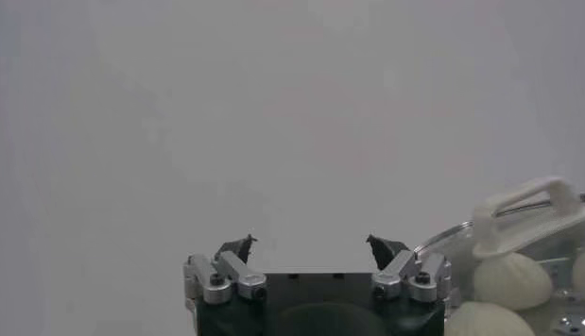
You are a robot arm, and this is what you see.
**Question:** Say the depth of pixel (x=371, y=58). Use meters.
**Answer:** approx. 0.562 m

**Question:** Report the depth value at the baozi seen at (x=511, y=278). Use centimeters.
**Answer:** approx. 32.7 cm

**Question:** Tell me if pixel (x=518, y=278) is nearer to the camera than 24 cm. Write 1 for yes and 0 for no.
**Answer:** 0

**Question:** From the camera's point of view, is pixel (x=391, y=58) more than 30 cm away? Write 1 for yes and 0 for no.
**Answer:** 1

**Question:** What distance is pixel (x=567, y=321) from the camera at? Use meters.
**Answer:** approx. 0.295 m

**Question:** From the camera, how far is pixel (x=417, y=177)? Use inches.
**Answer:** approx. 22.3 in

